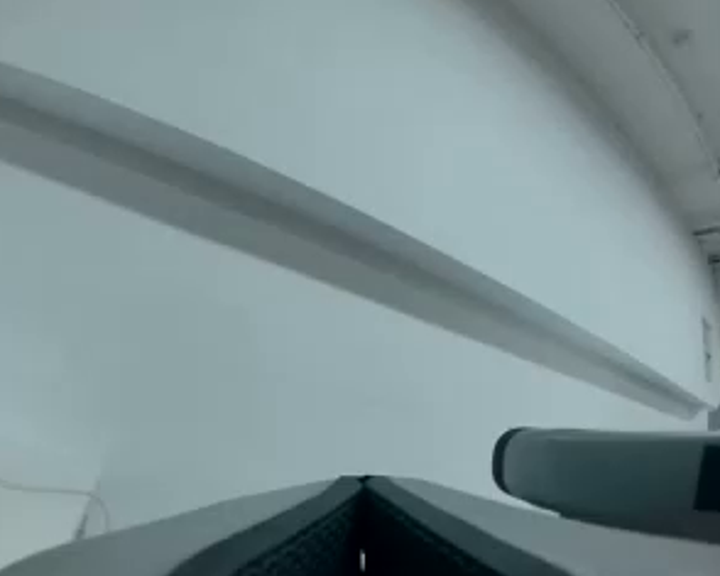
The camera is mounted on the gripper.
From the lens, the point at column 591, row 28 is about 160.2 centimetres away.
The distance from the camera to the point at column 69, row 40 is 61.8 centimetres.
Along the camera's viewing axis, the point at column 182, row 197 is 85.0 centimetres out.
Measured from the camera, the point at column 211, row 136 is 75.3 centimetres away.
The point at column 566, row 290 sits 133.9 centimetres from the camera.
